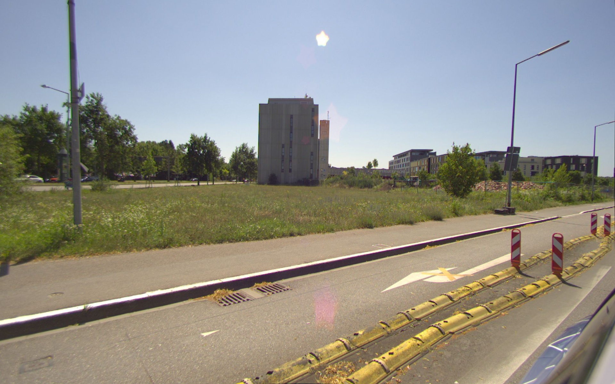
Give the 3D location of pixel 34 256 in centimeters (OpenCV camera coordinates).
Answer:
(-467, 114, 552)

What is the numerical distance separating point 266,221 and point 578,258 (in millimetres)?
7230

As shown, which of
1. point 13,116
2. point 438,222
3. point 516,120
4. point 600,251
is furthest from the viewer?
point 13,116

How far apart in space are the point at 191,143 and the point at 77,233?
204 feet

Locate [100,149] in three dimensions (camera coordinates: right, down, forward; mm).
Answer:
(-22190, -4096, 34724)

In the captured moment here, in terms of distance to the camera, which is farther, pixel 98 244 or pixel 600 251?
pixel 600 251

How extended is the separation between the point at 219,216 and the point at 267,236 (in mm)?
2700

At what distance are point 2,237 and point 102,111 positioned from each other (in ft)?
118

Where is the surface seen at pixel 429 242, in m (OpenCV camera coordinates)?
(3.28, 1.35, 8.28)

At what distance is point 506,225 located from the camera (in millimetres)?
11939

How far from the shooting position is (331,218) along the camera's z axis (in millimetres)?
10755

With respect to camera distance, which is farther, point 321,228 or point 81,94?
point 321,228

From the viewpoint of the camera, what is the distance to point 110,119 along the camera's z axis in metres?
38.1

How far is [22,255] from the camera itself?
5.48m

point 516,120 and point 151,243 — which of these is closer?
point 151,243

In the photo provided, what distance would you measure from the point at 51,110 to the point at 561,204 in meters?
75.8

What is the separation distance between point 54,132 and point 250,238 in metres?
65.4

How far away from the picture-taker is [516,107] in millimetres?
18164

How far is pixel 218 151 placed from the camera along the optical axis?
250 ft

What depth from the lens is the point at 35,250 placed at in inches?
223

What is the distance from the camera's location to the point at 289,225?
28.1 feet

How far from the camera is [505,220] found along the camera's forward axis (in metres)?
13.3

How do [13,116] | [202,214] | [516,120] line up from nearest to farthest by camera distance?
[202,214] → [516,120] → [13,116]
